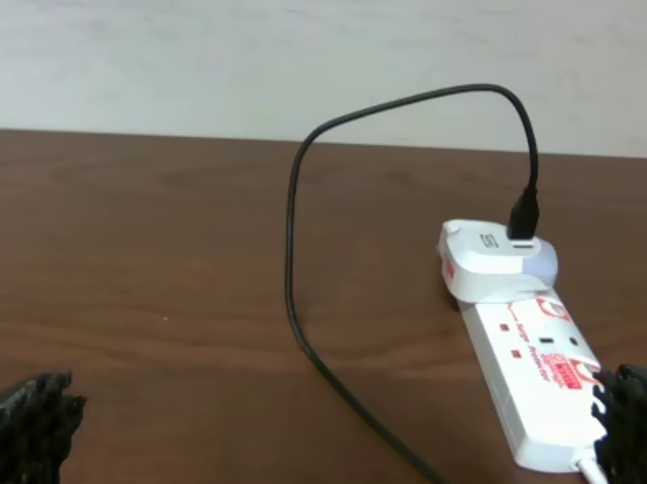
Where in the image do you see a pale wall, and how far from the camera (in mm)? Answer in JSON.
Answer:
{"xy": [295, 14], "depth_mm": 545}

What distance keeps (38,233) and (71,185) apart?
8.3 centimetres

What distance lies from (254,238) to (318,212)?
7.1 centimetres

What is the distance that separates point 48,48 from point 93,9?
67 mm

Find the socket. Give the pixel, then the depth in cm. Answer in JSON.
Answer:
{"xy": [538, 362], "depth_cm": 30.7}

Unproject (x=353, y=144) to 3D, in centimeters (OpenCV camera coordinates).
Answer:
(3.4, -11.3, 61.6)

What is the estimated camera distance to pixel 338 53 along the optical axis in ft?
1.858

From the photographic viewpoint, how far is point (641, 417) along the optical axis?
0.083 m

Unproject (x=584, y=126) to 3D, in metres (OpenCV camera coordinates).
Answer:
(0.302, -0.134, 0.613)

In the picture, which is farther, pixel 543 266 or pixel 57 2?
pixel 57 2

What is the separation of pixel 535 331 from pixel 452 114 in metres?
0.341

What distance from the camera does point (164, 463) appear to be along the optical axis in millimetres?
271

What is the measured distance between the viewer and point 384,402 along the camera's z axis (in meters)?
0.308

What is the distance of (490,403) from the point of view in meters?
0.310

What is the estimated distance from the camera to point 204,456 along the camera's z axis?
10.83 inches

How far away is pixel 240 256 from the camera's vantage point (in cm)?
42.0

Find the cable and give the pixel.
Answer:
(290, 261)

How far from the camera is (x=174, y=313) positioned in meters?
0.364

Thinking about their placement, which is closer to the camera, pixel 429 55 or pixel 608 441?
pixel 608 441

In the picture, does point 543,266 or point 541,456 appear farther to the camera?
point 543,266
